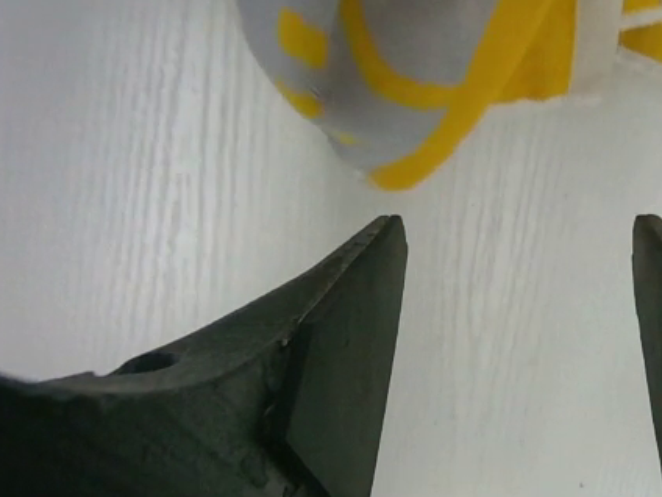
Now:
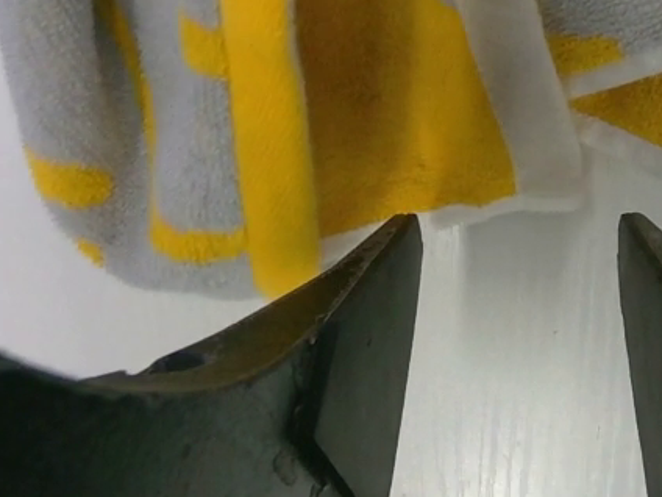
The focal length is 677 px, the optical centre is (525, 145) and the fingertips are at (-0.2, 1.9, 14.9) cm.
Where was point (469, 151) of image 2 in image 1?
[548, 61]
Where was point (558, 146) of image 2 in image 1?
[602, 61]
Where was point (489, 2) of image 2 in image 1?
out of view
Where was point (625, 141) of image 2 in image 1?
[641, 60]
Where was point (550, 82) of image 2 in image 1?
[616, 18]
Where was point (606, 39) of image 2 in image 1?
out of view
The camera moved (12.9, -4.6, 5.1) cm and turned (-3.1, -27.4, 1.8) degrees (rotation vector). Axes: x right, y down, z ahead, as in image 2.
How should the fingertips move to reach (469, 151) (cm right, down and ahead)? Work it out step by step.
Same point in image 1: (548, 61)
Lens distortion: small
With the camera's turn undone = (548, 61) rotated by (3.1, 27.4, -1.8) degrees = (904, 1)
Shift in x = 904 - 469 = 435 px
Pixels from centre = 904 - 525 = 379 px
Depth = (focal length · move right - pixels from centre · move ahead) / shift = (677 · 12.9 - 379 · 5.1) / 435 = (8733.3 - 1932.9) / 435 = 6800.4 / 435 = 15.6 cm
Right of the camera = (x - centre x) · depth / focal length = (469 - 525) · 15.6 / 677 = -1.3 cm
Down from the camera = (y - centre y) · depth / focal length = (151 - 145) · 15.6 / 677 = 0.1 cm
Offset = (right, down, depth) - fingertips = (-1.3, 0.1, 15.6) - (-0.2, 1.9, 14.9) = (-1.1, -1.8, 0.7) cm
Between the fingers? no
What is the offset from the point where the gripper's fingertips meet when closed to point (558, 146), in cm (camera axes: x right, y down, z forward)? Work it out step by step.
Same point in image 1: (602, 61)
Lens distortion: small
With the camera's turn undone = (602, 61) rotated by (3.1, 27.4, -1.8) degrees = (978, -6)
Shift in x = 978 - 558 = 420 px
Pixels from centre = 978 - 525 = 453 px
Depth = (focal length · move right - pixels from centre · move ahead) / shift = (677 · 12.9 - 453 · 5.1) / 420 = (8733.3 - 2310.3) / 420 = 6423 / 420 = 15.3 cm
Right of the camera = (x - centre x) · depth / focal length = (558 - 525) · 15.3 / 677 = 0.7 cm
Down from the camera = (y - centre y) · depth / focal length = (146 - 145) · 15.3 / 677 = 0.0 cm
Offset = (right, down, depth) - fingertips = (0.7, 0.0, 15.3) - (-0.2, 1.9, 14.9) = (0.9, -1.9, 0.4) cm
Between the fingers? no
